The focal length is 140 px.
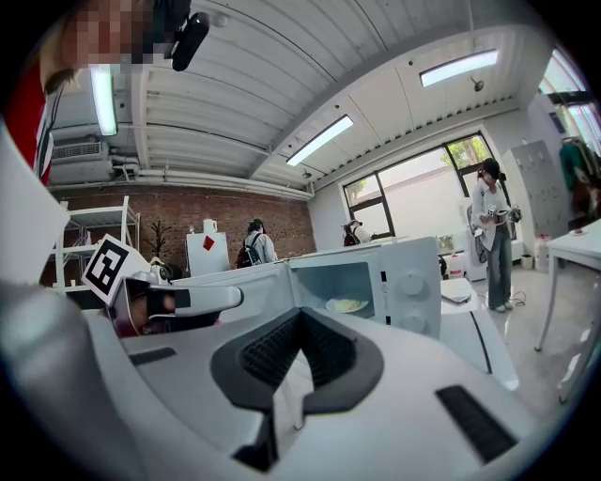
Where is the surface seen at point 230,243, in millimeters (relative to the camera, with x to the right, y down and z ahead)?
(-1221, 100, 2334)

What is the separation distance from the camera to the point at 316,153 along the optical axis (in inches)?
94.95

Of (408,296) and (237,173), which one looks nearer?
(408,296)

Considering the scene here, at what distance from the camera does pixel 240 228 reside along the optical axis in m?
2.517

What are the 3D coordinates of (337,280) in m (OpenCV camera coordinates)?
(0.166, 0.188, 0.602)

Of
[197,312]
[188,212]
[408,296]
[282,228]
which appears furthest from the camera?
[282,228]

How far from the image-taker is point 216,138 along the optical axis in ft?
4.801

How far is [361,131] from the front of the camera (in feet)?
6.258

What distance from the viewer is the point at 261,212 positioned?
2.900 meters

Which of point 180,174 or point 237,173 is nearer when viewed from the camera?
point 180,174

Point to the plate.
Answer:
(347, 305)

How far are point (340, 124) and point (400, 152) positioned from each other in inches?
65.96

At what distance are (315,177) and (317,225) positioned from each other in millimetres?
1264

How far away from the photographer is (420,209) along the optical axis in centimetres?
219.3

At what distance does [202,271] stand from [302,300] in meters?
1.532

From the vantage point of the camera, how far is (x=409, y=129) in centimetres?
178.1

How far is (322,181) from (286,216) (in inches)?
49.71

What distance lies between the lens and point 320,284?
549 millimetres
